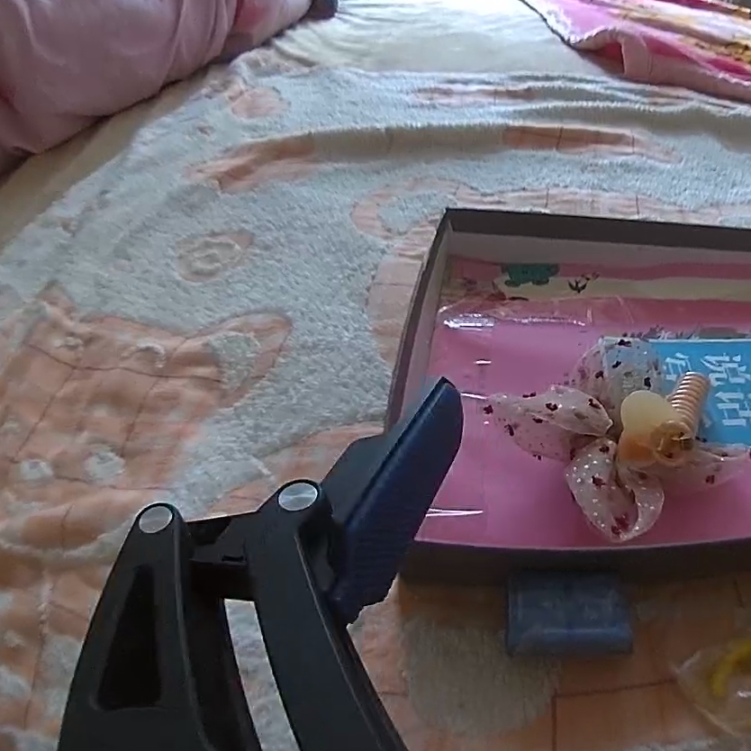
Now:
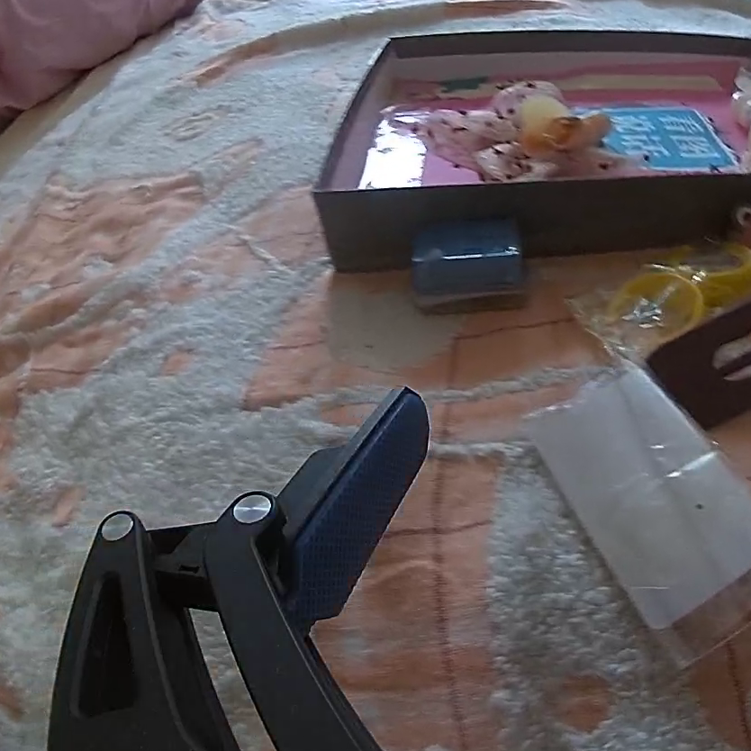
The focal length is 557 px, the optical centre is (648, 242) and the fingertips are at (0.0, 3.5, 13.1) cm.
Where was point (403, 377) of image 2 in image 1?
[505, 744]
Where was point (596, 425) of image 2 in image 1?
out of view
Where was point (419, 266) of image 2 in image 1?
[515, 630]
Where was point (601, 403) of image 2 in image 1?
out of view
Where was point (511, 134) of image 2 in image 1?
[604, 428]
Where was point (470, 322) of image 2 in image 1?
[566, 677]
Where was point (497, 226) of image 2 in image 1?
[597, 582]
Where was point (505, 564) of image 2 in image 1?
out of view
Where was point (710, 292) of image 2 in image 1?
out of view
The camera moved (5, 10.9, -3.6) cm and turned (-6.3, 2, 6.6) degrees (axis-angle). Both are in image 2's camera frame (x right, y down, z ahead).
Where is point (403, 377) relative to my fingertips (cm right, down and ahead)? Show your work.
Same point in image 1: (505, 744)
Lens distortion: too large to triangulate
Estimated depth: about 17.1 cm
Right of the camera: about -8.3 cm
Down from the camera: about 4.6 cm
From the fingertips = (right, down, depth) - fingertips = (-8.3, 4.6, 17.1) - (0.0, 3.5, 13.1) = (-8.3, 1.1, 4.0) cm
Between the fingers? no
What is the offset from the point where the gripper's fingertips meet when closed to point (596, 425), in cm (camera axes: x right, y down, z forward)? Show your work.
Same point in image 1: out of view, so can't triangulate
Estimated depth: about 15.1 cm
Right of the camera: about -1.5 cm
Down from the camera: about 5.2 cm
From the fingertips = (right, down, depth) - fingertips = (-1.5, 5.2, 15.1) - (0.0, 3.5, 13.1) = (-1.5, 1.7, 2.0) cm
Between the fingers? no
